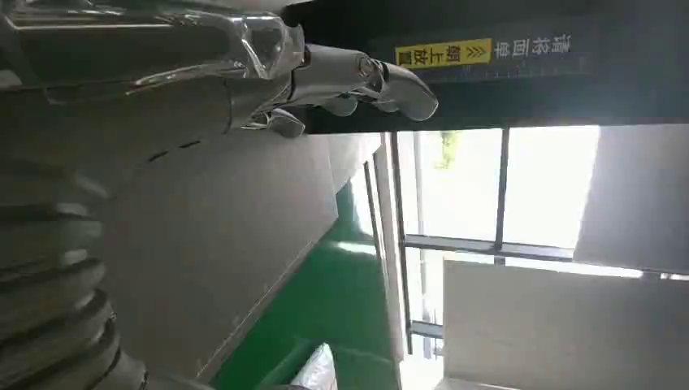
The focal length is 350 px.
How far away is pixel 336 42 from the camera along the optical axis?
43.8cm
